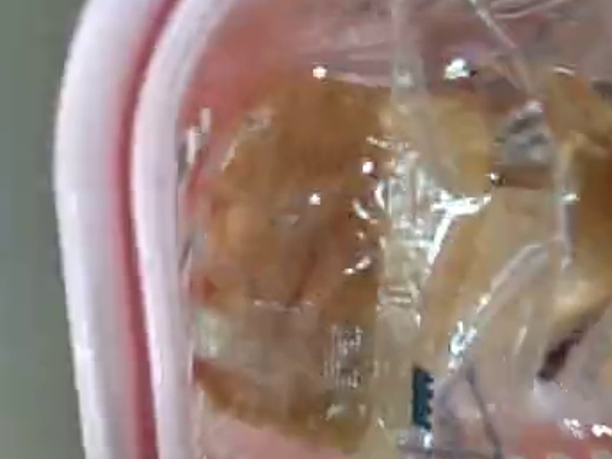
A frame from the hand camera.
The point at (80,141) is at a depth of 8.5 cm.
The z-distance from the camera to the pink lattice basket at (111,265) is 8.7 cm.
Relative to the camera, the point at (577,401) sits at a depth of 26.8 cm.
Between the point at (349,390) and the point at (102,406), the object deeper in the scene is the point at (349,390).
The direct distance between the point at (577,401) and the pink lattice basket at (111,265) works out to 22.9 cm.
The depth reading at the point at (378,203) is 25.4 cm.
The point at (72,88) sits 8.5 cm from the camera.
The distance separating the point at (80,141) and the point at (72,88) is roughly 0.7 cm.
